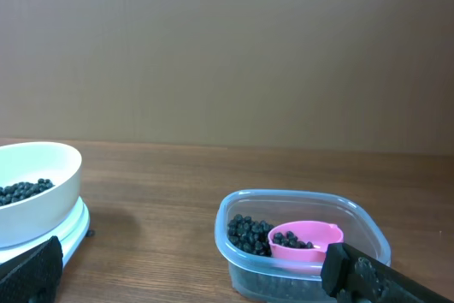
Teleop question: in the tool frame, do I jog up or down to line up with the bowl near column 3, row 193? It's down.
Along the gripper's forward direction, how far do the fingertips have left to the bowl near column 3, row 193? 22.5 centimetres.
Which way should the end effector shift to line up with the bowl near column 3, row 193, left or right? For the bowl near column 3, row 193, it's left.
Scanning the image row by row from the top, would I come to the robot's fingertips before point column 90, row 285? Yes.
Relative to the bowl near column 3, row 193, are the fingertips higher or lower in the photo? In the photo, the fingertips appear lower than the bowl near column 3, row 193.
